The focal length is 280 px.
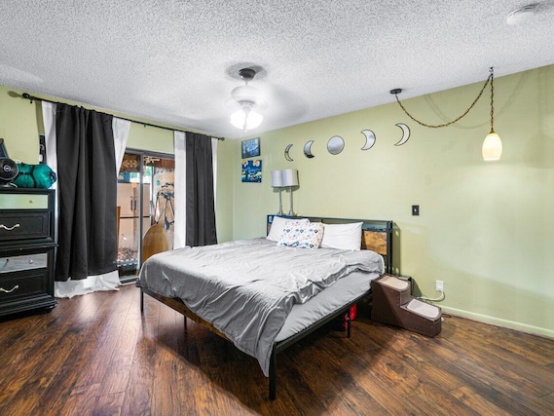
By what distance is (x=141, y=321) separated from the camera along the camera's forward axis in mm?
2786

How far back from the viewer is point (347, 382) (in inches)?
75.8

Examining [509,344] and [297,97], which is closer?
[509,344]

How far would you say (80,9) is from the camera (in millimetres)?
1852

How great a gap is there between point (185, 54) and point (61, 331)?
8.91 feet

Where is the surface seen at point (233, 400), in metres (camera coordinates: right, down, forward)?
(-0.27, 1.18, 1.72)

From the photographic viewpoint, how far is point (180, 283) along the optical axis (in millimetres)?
2369

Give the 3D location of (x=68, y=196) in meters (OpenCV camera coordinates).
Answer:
(-2.52, -0.14, 3.36)

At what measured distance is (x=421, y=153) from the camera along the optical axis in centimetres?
327

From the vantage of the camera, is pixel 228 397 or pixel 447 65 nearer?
pixel 228 397

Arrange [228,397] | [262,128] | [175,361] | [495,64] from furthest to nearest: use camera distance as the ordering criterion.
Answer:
1. [262,128]
2. [495,64]
3. [175,361]
4. [228,397]

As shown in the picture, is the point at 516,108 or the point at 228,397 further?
the point at 516,108

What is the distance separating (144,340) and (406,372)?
2.10 metres

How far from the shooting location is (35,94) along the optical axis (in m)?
3.23

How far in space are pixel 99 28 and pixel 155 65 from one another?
56 centimetres

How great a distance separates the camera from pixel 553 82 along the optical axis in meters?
2.61

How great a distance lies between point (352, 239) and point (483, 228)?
1.28 meters

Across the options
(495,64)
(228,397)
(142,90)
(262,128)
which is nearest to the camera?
(228,397)

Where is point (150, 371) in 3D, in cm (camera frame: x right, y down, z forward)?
(-90, 116, 199)

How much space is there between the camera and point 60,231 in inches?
130

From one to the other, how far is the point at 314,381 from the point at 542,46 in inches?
122

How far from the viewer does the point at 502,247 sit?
2818 millimetres

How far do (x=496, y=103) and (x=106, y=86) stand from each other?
3997 millimetres
